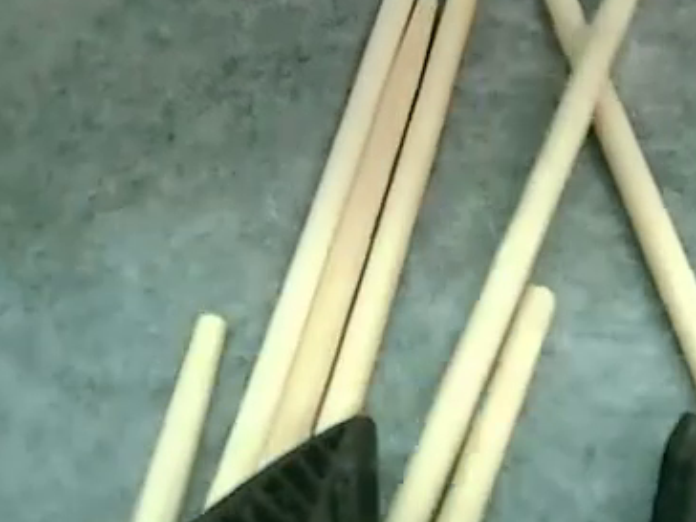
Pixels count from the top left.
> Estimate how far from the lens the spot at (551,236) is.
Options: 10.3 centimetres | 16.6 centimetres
16.6 centimetres
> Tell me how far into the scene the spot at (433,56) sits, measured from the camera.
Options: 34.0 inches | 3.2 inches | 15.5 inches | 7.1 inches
7.1 inches
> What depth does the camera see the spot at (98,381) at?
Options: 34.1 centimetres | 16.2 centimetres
16.2 centimetres
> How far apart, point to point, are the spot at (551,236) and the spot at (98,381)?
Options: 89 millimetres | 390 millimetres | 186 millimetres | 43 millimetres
89 millimetres
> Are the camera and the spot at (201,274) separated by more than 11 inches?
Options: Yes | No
No
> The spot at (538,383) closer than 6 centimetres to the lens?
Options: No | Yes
No
